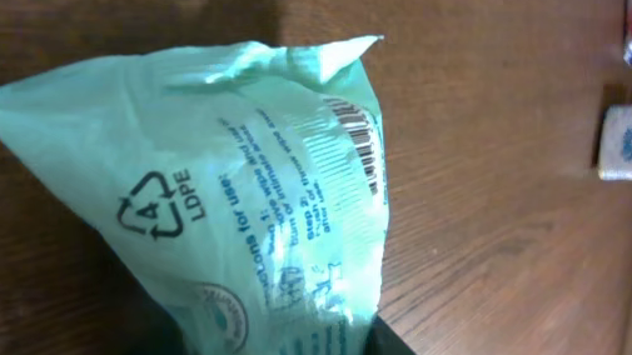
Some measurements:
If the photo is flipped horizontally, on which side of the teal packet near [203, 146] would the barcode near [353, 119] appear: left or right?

left

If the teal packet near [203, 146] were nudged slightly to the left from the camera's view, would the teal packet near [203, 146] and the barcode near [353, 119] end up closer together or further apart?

further apart

